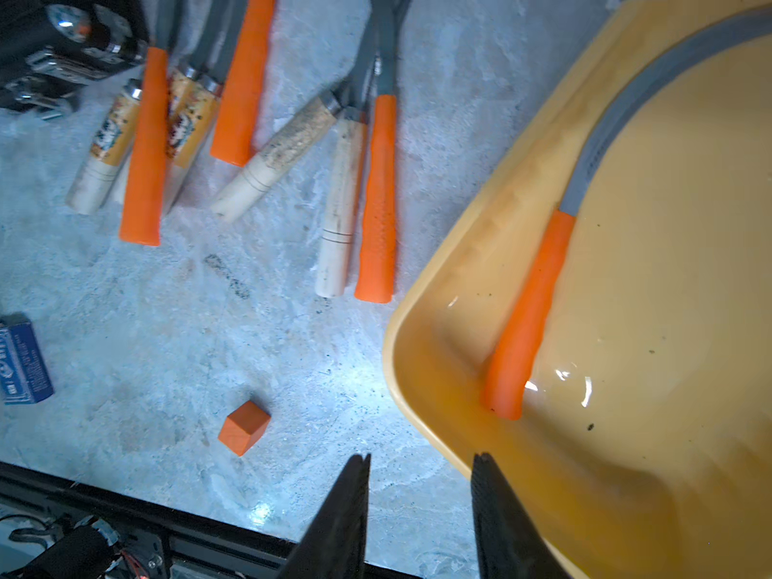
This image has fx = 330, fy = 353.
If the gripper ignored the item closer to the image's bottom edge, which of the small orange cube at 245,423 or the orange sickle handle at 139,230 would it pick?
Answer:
the orange sickle handle
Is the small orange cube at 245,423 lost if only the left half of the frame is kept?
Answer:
no
